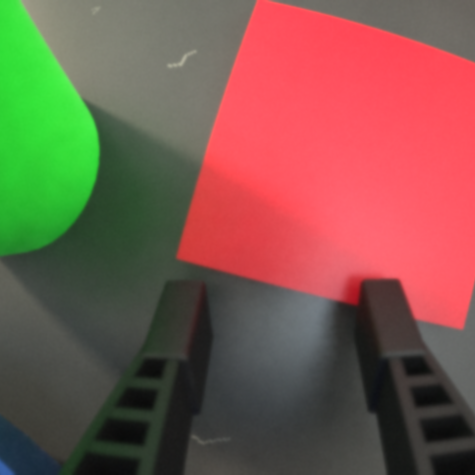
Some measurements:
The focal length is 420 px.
**What translation, sideways and vertical only, points the jaws at the tile at (x=348, y=164)?**
right: 1.7 cm / up: 2.7 cm

**What translation, sideways and vertical only, points the jaws at the spot at pixel (x=225, y=122)?**
left: 1.4 cm / up: 3.7 cm

**Should the TCP slide left or right to align with the spot at pixel (x=129, y=304)?**
left

**How far does the hand need to go straight ahead to be even with the tile at (x=348, y=164)?**
2.4 cm

